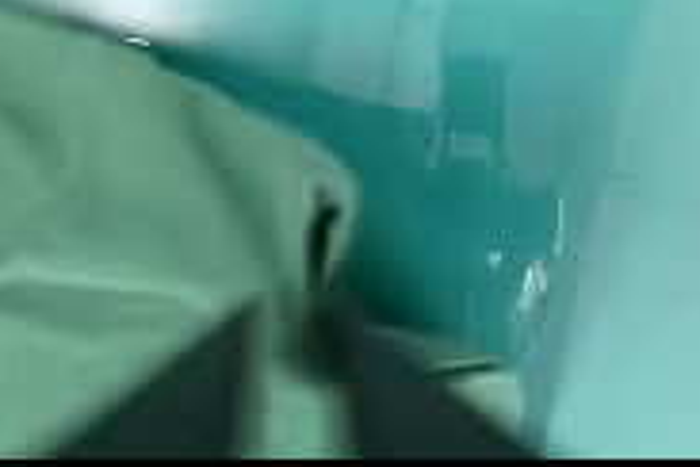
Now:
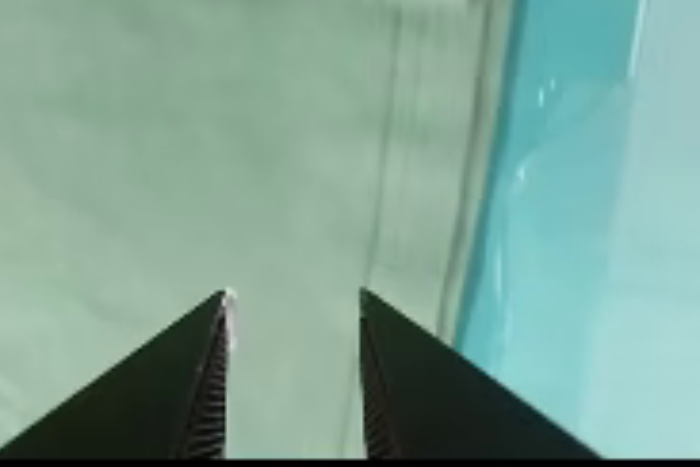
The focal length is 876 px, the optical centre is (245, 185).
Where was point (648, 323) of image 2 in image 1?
out of view
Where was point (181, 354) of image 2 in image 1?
on the gripper
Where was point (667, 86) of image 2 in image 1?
out of view
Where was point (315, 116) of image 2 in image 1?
out of view
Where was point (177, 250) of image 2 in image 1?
out of view
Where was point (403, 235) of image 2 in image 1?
out of view
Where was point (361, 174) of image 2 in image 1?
out of view
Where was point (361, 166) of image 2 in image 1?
out of view
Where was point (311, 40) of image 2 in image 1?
out of view
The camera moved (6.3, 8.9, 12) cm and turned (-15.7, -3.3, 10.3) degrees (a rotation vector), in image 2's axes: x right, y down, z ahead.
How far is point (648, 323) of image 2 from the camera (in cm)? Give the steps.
In image 1: out of view, so can't triangulate
Depth ≈ 27.5 cm
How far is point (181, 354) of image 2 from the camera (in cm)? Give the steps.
In image 1: it moves with the camera, so can't triangulate
Depth ≈ 13.7 cm
